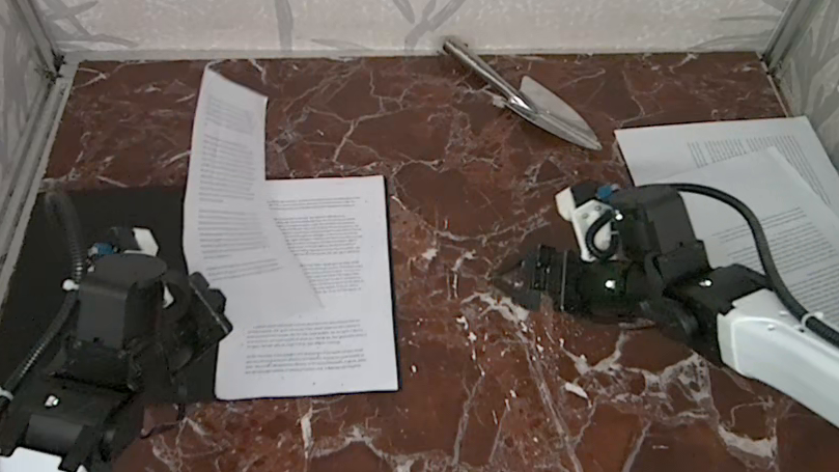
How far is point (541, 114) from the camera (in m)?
1.16
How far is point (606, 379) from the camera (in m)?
0.91
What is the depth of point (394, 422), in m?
0.87
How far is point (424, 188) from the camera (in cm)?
107.9
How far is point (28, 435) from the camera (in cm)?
53.6
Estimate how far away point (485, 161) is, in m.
1.11
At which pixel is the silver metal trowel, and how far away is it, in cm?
(536, 100), 116.8 cm
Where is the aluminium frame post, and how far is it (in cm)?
(29, 14), 117.4 cm
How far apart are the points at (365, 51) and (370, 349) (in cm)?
52.3
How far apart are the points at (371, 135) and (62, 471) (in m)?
0.69
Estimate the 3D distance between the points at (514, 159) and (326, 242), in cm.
30.6
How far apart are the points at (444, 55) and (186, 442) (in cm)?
67.8
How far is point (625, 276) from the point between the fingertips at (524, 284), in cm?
14.5
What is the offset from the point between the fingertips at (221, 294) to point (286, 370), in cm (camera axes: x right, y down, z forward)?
5.9, 11.0, 8.9
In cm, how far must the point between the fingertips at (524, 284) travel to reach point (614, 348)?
16.0
